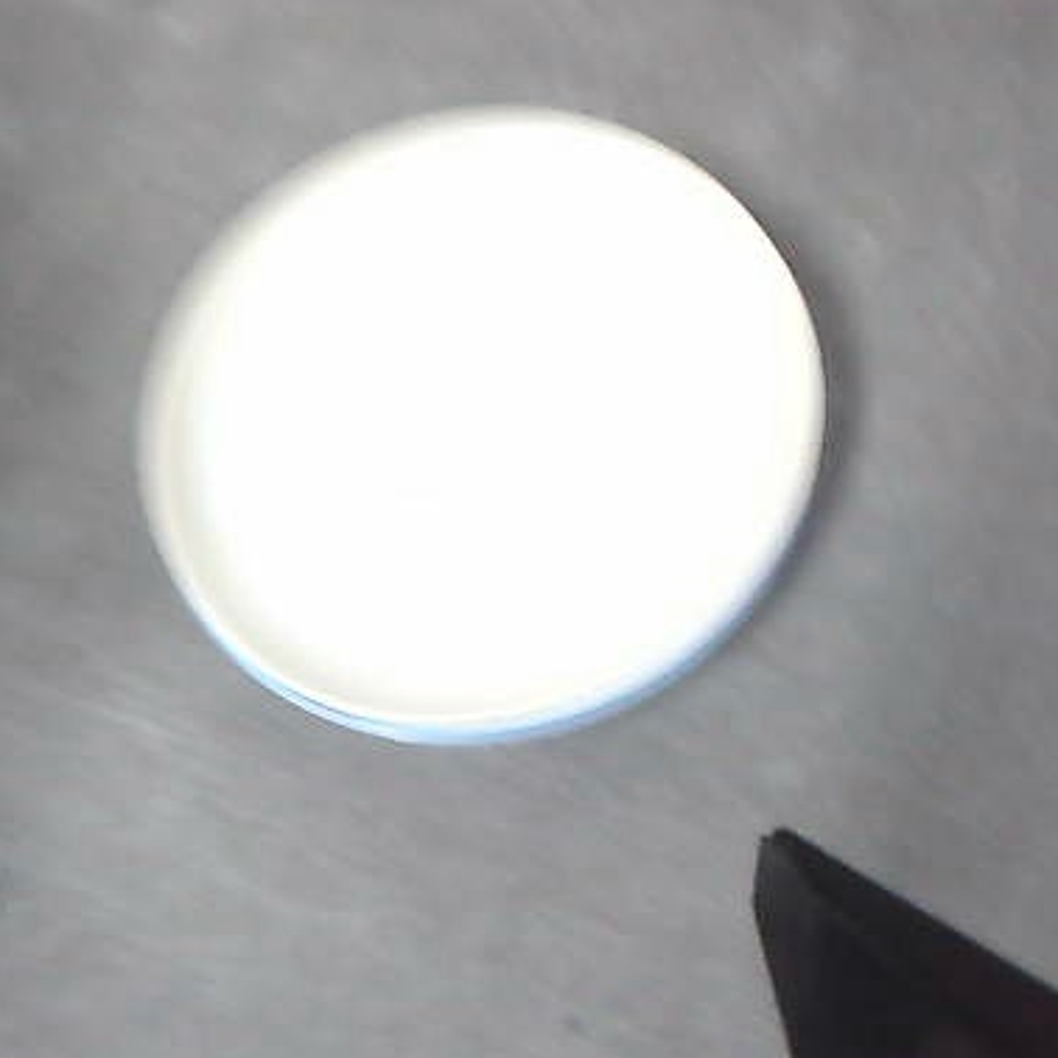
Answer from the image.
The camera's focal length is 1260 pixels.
**I'm wondering whether the white plate is less wide than 100 millimeters.
A) No
B) Yes**
A

**what depth is the white plate at
A) 791 millimeters
B) 211 millimeters
C) 408 millimeters**
C

